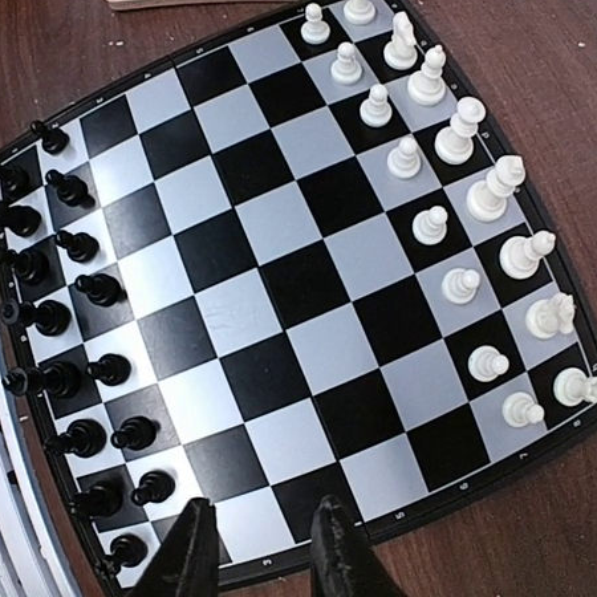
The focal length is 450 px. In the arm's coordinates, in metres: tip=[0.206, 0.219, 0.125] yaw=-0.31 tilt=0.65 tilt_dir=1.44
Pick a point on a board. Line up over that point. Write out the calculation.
Board: at (292, 338)
Going straight down, the gripper lands at: (294, 448)
Gap right in the image ≈ 0.001 m
Gap up in the image ≈ 0.050 m
Image right, in the arm's axes = (cos(yaw), sin(yaw)) = (cos(-0.31), sin(-0.31)) = (0.952, -0.305)
Image up, in the arm's axes = (-sin(yaw), cos(yaw)) = (0.305, 0.952)
Move = gap right * image right + gap up * image up = 0.001 * (0.952, -0.305) + 0.050 * (0.305, 0.952) = (0.016, 0.047) m
Goal = tip + move = (0.206, 0.219) + (0.016, 0.047) = (0.222, 0.266) m
Length of the move = sqrt(0.016^2 + 0.047^2) = 0.050 m
Already lined up (within 0.02 m)? 0.050 >= 0.02, so no
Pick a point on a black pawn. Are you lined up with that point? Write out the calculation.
Black pawn: at (157, 487)
Going straight down, the gripper lands at: (294, 448)
Gap right in the image ≈ -0.062 m
Gap up in the image ≈ -0.020 m
Image right, in the arm's axes = (cos(yaw), sin(yaw)) = (cos(-0.31), sin(-0.31)) = (0.952, -0.305)
Image up, in the arm's axes = (-sin(yaw), cos(yaw)) = (0.305, 0.952)
Move = gap right * image right + gap up * image up = -0.062 * (0.952, -0.305) + (-0.020) * (0.305, 0.952) = (-0.065, 0.000) m
Goal = tip + move = (0.206, 0.219) + (-0.065, 0.000) = (0.141, 0.219) m
Length of the move = sqrt((-0.065)^2 + 0.000^2) = 0.065 m
Lined up (within 0.02 m)? 0.065 >= 0.02, so no
